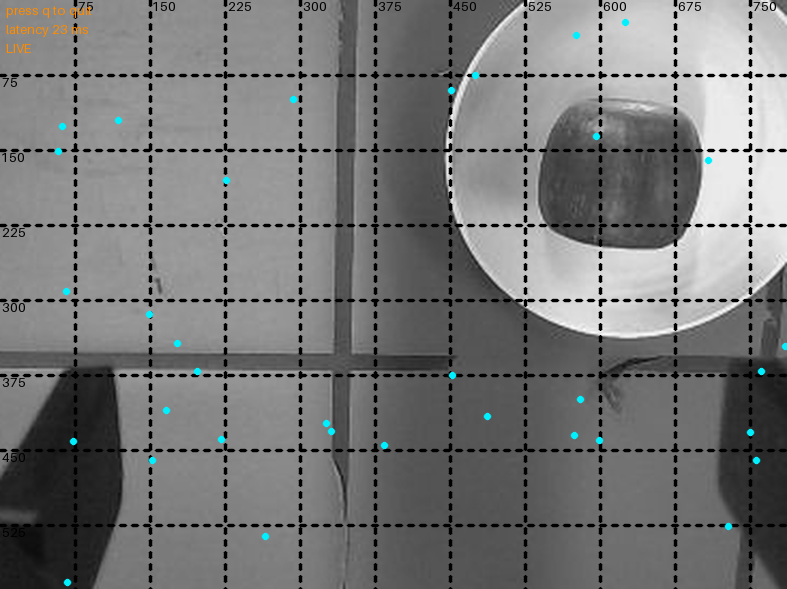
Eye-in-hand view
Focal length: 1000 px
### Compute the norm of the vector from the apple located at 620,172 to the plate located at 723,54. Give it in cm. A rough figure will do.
10

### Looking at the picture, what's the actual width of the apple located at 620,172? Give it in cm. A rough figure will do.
7

